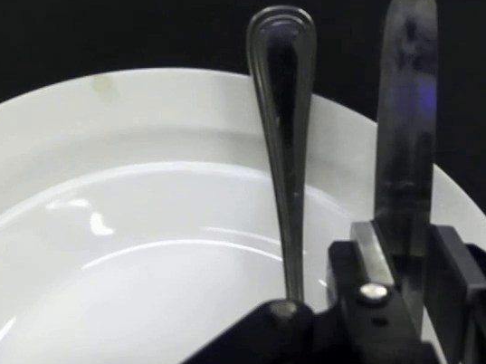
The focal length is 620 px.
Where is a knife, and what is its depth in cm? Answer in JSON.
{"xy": [408, 108], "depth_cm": 16.2}
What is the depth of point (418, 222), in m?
0.17
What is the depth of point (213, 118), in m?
0.18
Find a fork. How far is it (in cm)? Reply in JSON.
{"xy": [283, 83], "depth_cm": 17.7}
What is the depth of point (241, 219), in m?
0.19
